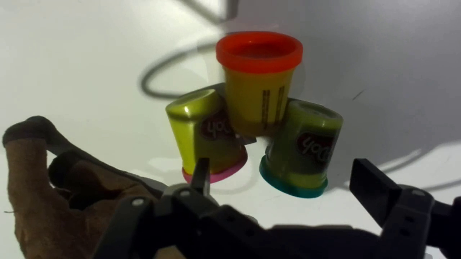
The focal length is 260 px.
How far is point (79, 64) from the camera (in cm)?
20.0
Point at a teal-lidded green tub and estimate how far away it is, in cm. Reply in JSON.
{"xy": [306, 144], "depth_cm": 17.1}
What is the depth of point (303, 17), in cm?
17.2
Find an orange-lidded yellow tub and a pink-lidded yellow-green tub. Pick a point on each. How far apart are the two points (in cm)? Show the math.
Orange-lidded yellow tub: pixel (258, 96), depth ≈ 15.6 cm
Pink-lidded yellow-green tub: pixel (192, 133), depth ≈ 17.6 cm
Difference across the image ≈ 4.7 cm
Depth difference = 17.6 − 15.6 = 2.0 cm
Total distance = √(difference across the image² + depth difference²) = √(4.7² + 2.0²) = 5.1 cm
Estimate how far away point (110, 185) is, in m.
0.23
